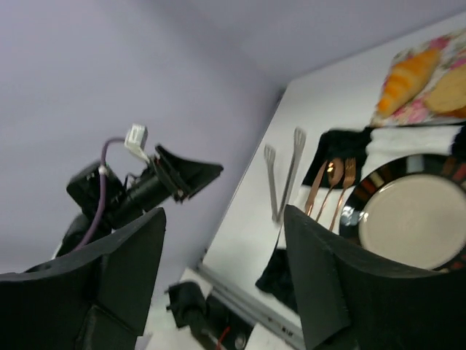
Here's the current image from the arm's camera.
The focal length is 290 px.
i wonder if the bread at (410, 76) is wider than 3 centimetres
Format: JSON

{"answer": true}

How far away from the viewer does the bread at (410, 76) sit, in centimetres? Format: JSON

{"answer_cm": 54}

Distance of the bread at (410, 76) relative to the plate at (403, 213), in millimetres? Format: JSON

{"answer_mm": 275}

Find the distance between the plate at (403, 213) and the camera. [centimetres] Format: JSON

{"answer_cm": 44}

